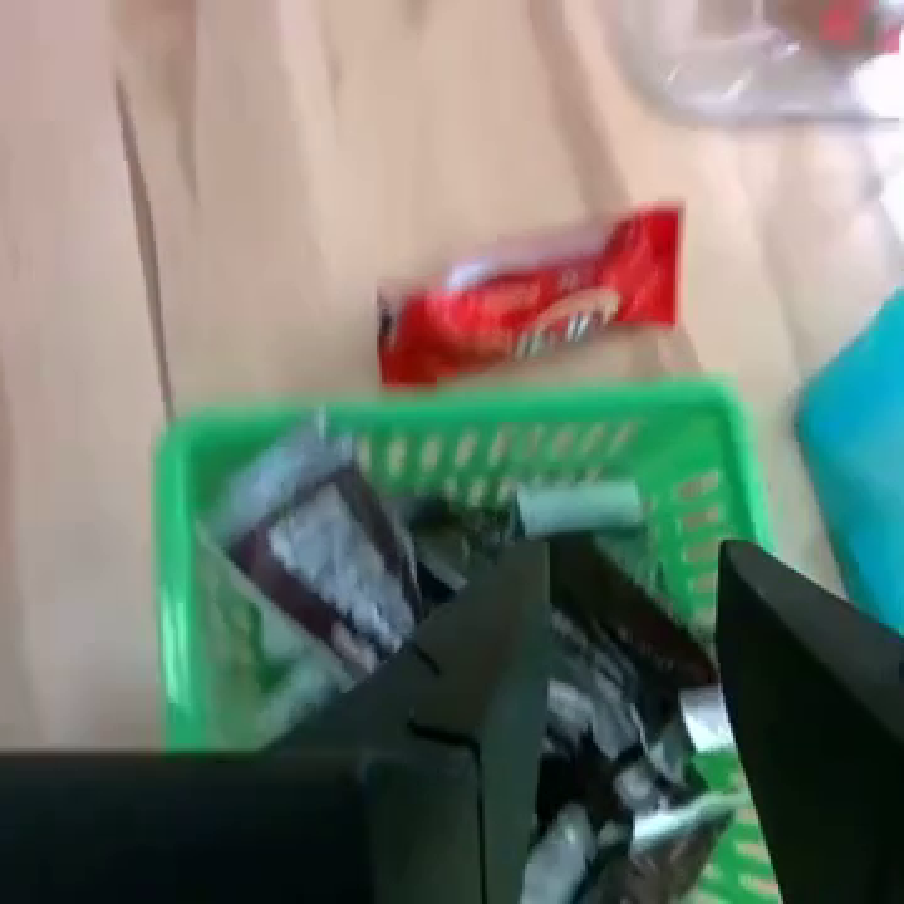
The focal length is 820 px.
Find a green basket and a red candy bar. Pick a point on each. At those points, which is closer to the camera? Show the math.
Green basket: at (458, 443), depth ≈ 16.3 cm
Red candy bar: at (568, 285), depth ≈ 21.0 cm
Comparison: 16.3 < 21.0
Closer to the camera: green basket
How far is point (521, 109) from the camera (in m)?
0.24
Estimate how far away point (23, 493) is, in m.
0.18
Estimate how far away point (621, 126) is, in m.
0.25
